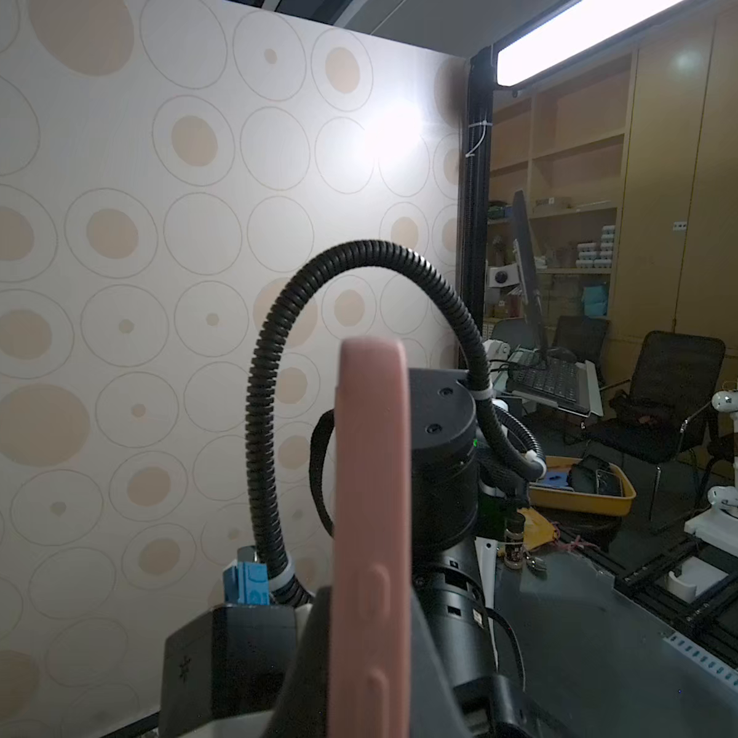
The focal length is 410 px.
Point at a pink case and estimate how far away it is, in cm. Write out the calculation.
Pixel: (371, 572)
Edges: (334, 537), (409, 538)
Size in the image = √((409 - 334)² + (538 - 537)²) = 75 px
True size ≈ 1.2 cm
Depth = focal length × true size / size in the image = 410 × 1.2 / 75 = 6.6 cm
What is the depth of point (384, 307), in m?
0.74
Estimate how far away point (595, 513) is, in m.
1.26
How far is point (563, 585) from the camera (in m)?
0.84
